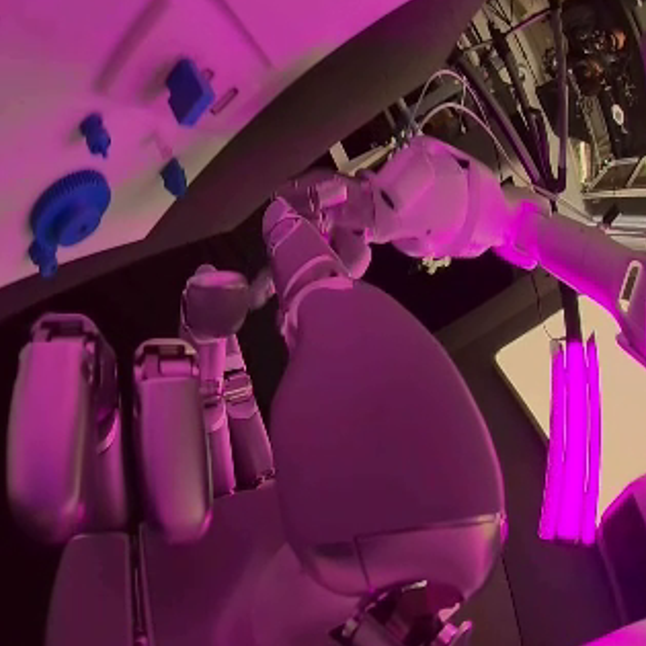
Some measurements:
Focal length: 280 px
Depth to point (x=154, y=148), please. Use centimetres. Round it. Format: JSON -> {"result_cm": 17}
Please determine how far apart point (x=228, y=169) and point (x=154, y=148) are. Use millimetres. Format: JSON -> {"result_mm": 158}
